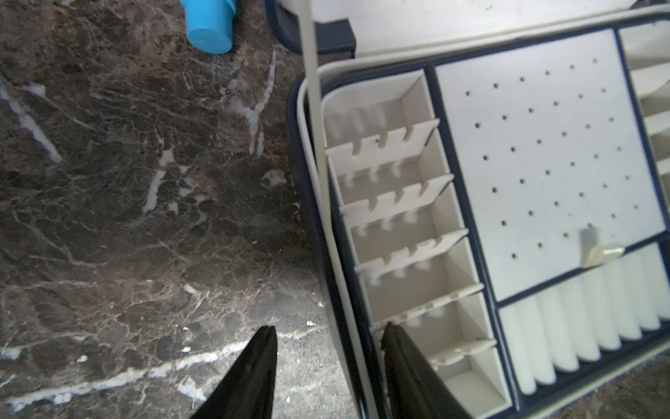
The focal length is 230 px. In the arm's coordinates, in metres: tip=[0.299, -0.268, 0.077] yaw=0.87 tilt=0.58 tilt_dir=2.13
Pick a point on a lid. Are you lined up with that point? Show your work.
Lid: at (361, 27)
Where the gripper would land: (329, 335)
Offset right in the picture ≈ 0.011 m
Offset up in the picture ≈ 0.117 m
Picture right, in the arm's axes = (cos(yaw), sin(yaw)) = (cos(0.87), sin(0.87)) = (0.645, 0.764)
Picture up, in the arm's axes = (-sin(yaw), cos(yaw)) = (-0.764, 0.645)
Move = offset right × picture right + offset up × picture up = 0.011 × (0.645, 0.764) + 0.117 × (-0.764, 0.645) = (-0.082, 0.084) m
Target = tip + move = (0.299, -0.268) + (-0.082, 0.084) = (0.217, -0.184) m
Length of the move = √((-0.082)² + 0.084²) = 0.117 m
Lined up (within 0.02 m)? 0.117 ≥ 0.02, so no
